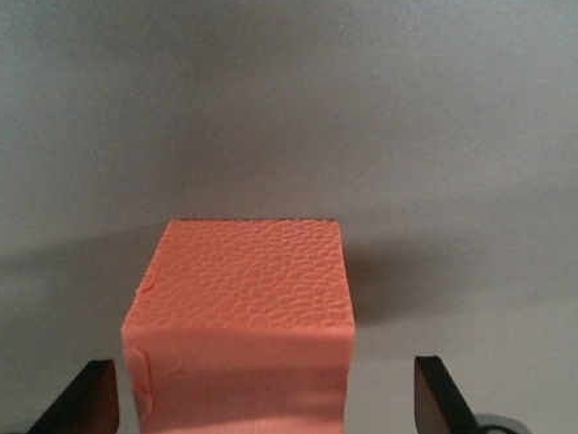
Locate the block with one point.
(251, 314)
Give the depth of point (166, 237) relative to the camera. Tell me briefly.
From the lens, point (166, 237) is about 0.175 m away.
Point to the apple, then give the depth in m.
I can't spot any apple.
